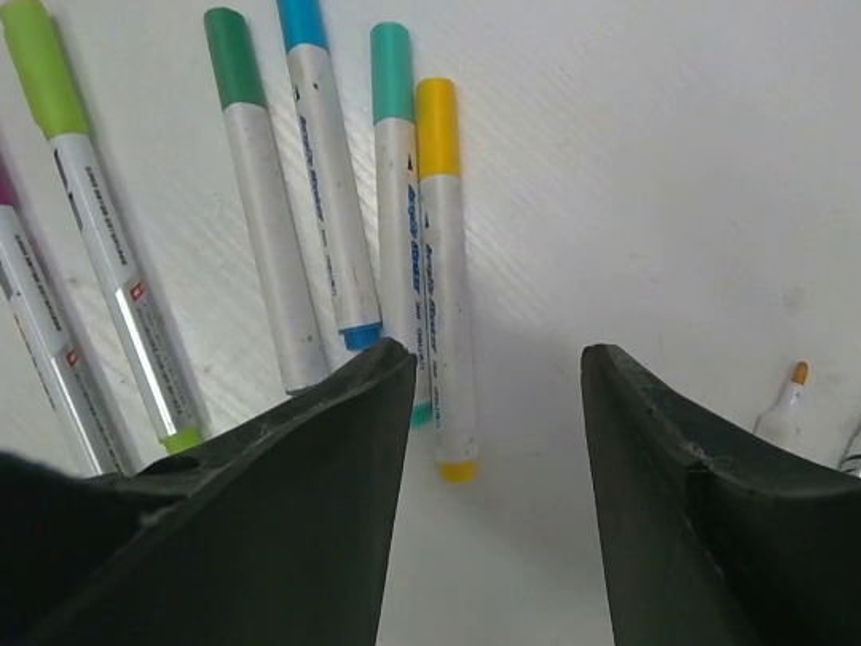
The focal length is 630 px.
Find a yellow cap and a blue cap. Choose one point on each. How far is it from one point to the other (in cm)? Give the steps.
Yellow cap: at (437, 96), depth: about 19.0 cm
Blue cap: at (298, 8), depth: about 18.8 cm
Offset in the image plane: about 4.9 cm
Depth offset = 19.0 - 18.8 = 0.2 cm
Distance = sqrt(offset in the image plane^2 + depth offset^2) = sqrt(4.9^2 + 0.2^2) = 4.9 cm
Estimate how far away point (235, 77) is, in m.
0.185
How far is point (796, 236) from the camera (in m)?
0.208
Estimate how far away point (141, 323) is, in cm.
17.9
